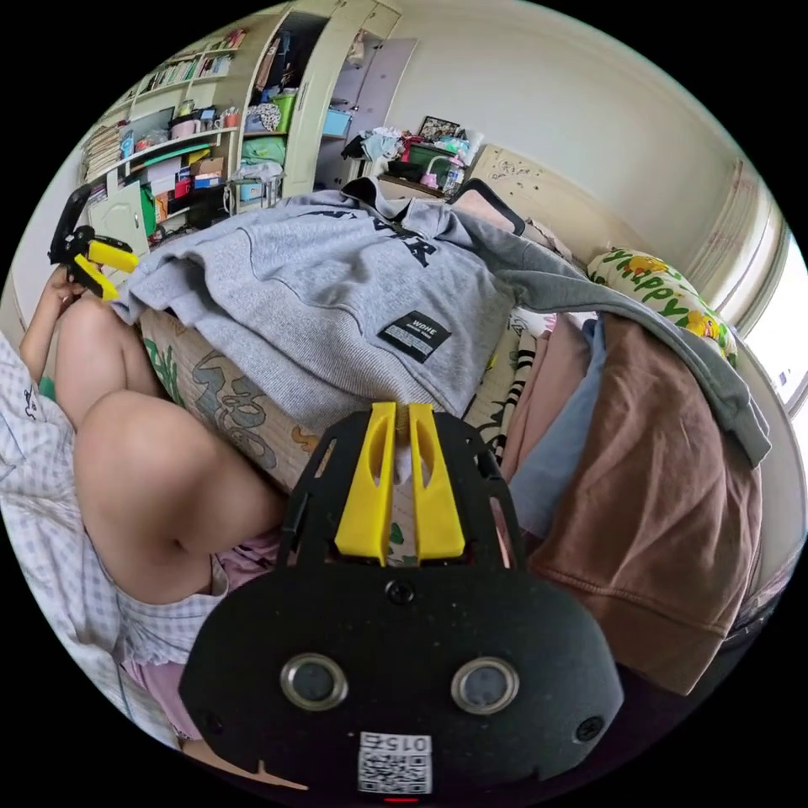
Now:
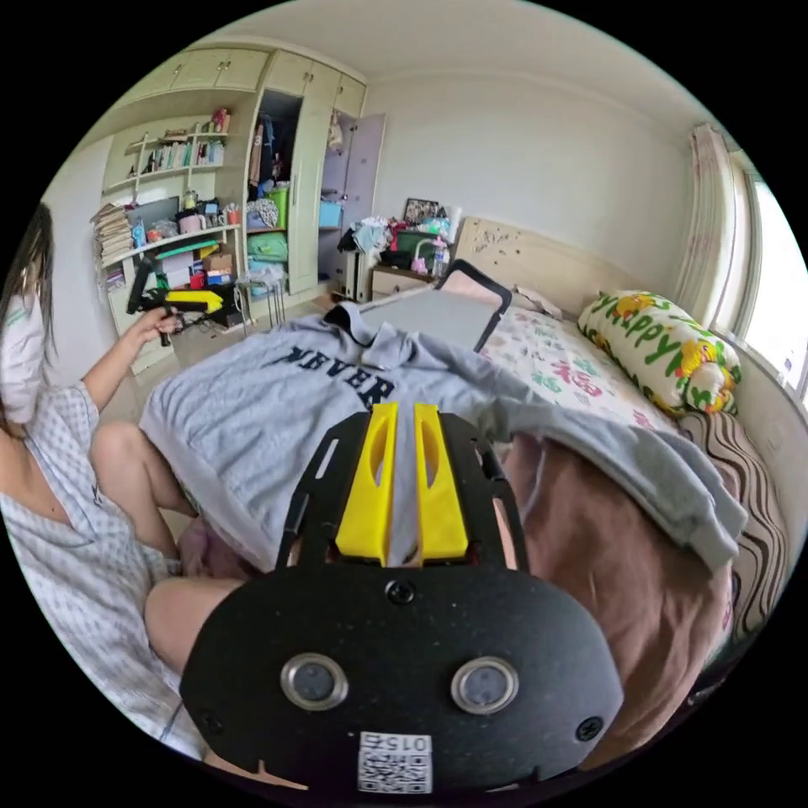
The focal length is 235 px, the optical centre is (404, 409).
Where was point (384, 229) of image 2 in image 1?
[396, 140]
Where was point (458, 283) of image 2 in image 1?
[471, 201]
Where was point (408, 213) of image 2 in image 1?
[425, 130]
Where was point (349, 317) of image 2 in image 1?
[375, 189]
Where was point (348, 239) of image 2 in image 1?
[355, 146]
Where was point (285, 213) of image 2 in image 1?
[288, 117]
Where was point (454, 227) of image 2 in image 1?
[472, 151]
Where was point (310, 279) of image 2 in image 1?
[305, 185]
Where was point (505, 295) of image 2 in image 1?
[518, 223]
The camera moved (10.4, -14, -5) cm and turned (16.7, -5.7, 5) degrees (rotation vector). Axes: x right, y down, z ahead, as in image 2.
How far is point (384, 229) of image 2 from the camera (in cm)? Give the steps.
Same point in image 1: (396, 140)
Lens distortion: too large to triangulate
Depth ≈ 205.4 cm
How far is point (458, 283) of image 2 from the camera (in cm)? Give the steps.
Same point in image 1: (471, 201)
Lens distortion: too large to triangulate
Depth ≈ 170.7 cm
